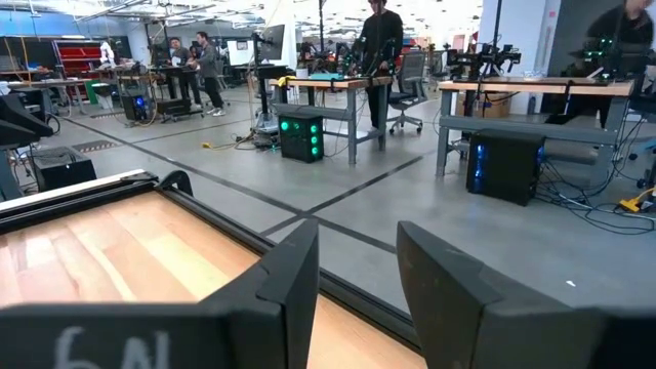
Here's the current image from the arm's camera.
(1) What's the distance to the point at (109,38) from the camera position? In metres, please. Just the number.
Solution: 4.891
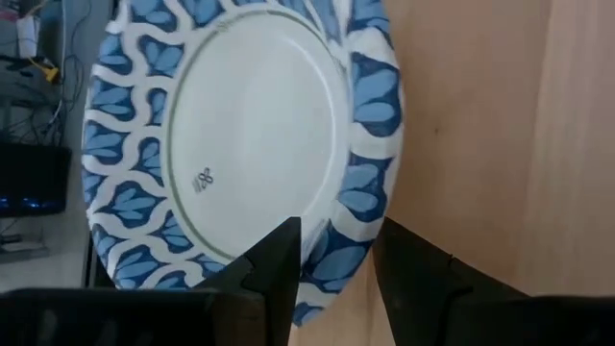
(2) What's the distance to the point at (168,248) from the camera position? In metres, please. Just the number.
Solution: 0.173
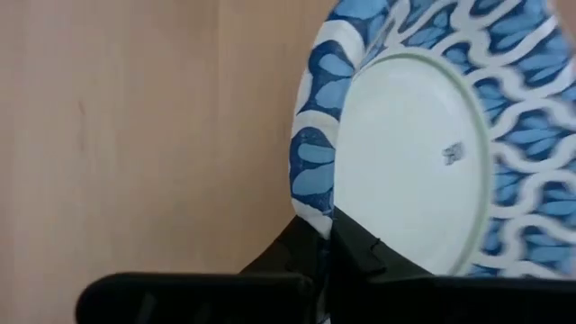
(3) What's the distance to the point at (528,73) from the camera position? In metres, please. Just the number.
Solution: 0.162
